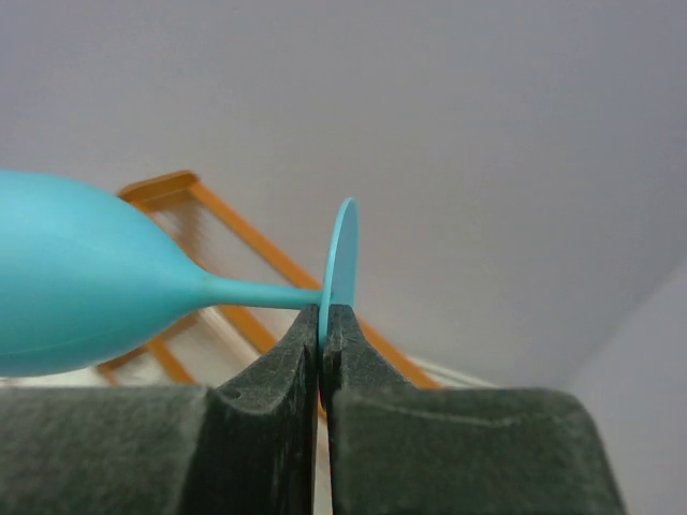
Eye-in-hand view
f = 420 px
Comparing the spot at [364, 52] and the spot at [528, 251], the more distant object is the spot at [528, 251].
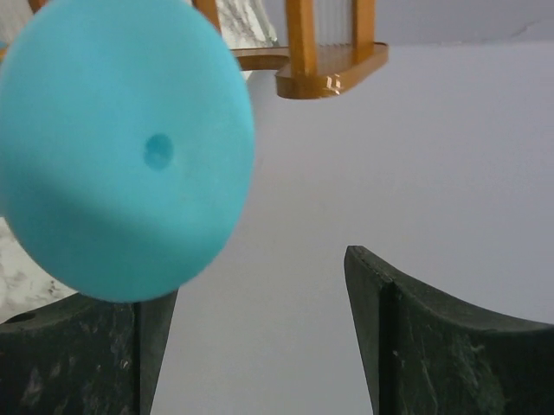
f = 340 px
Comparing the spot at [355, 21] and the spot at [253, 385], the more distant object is the spot at [253, 385].
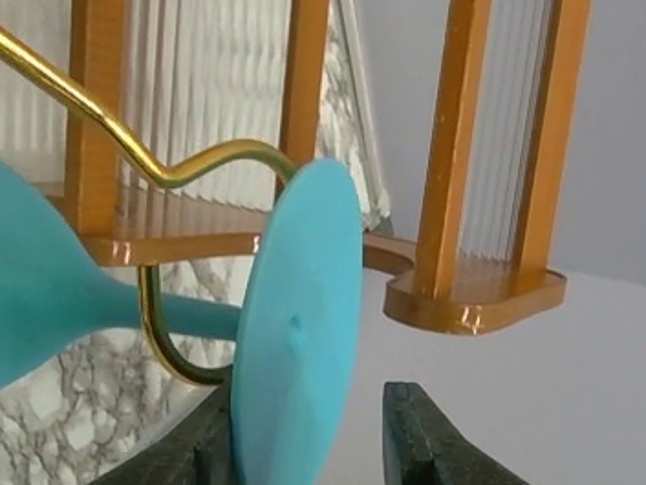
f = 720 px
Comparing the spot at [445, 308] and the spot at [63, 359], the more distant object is the spot at [63, 359].
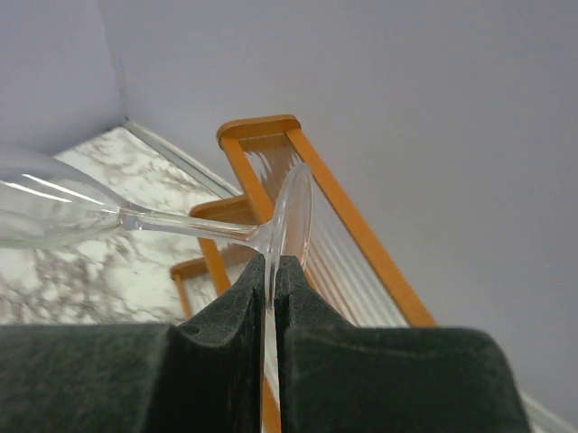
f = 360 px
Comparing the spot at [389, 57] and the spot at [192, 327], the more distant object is the spot at [389, 57].
